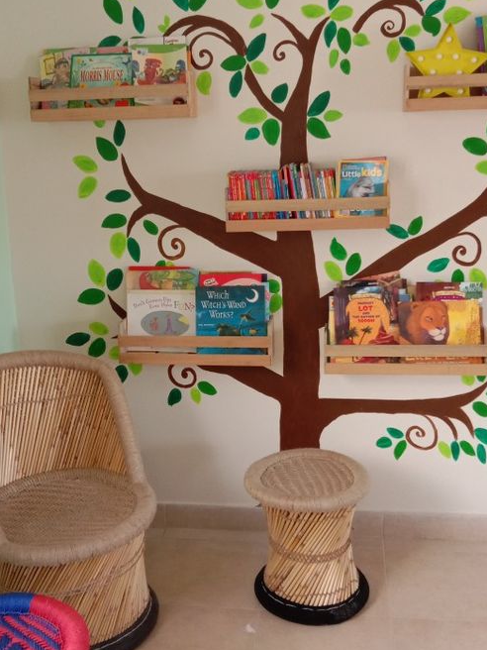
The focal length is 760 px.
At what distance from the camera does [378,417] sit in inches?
108

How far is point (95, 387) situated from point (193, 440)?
490 mm

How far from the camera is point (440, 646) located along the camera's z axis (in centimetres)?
227

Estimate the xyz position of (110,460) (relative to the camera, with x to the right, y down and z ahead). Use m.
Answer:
(-0.44, 0.44, 2.52)

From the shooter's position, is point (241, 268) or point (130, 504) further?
point (241, 268)

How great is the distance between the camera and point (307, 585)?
7.80 ft

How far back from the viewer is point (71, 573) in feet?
6.83

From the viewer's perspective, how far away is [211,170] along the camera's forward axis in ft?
8.57

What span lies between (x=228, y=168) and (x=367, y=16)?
2.19 feet

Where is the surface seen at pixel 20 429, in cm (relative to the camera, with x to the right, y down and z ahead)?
(-73, 34, 248)

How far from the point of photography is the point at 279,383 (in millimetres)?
2758

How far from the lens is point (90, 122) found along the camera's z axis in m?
2.63

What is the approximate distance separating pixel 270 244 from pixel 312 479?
0.80m

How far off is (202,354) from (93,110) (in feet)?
2.93

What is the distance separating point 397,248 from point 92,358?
3.59 ft

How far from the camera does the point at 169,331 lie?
2.69 m

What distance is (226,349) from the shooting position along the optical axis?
2.67m

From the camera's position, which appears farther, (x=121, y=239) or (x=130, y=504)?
(x=121, y=239)

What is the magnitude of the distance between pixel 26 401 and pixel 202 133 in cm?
107

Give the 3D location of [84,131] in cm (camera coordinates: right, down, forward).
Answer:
(-55, -68, 263)
